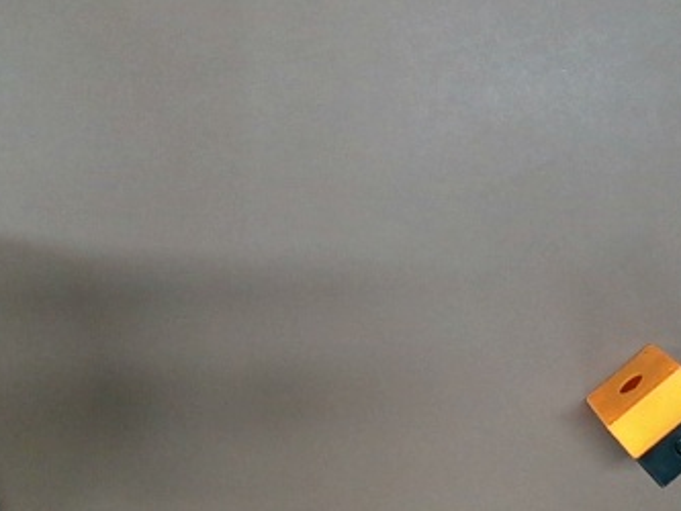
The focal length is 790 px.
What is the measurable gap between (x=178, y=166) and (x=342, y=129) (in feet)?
0.443

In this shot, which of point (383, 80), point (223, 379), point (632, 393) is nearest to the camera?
point (632, 393)

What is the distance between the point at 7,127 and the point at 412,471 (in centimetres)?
43.5

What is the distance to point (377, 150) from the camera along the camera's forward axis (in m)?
0.632

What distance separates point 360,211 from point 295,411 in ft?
0.581

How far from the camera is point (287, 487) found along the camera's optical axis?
676mm

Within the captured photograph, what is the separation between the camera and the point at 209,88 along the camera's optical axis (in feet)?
2.085

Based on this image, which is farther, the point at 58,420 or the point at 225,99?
the point at 58,420

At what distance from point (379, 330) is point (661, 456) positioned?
23.8 cm

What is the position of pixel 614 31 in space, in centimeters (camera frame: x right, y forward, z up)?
(21.4, 60.5, 17.5)

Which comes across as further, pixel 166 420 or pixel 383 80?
pixel 166 420

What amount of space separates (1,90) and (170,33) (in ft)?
0.477

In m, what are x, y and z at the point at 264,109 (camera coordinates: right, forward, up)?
(-0.059, 0.635, 0.116)

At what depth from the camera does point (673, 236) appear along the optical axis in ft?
2.040

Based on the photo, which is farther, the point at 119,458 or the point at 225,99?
the point at 119,458

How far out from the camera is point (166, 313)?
2.174ft

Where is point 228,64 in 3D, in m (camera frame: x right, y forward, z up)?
(-0.088, 0.632, 0.151)

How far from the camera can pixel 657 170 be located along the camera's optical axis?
24.26 inches

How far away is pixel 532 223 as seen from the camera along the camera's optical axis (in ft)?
2.067

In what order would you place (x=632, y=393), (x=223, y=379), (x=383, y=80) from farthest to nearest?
(x=223, y=379) > (x=383, y=80) > (x=632, y=393)

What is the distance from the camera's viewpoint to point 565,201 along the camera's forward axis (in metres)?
0.625

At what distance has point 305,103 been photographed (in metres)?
0.632

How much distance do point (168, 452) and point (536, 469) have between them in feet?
1.023
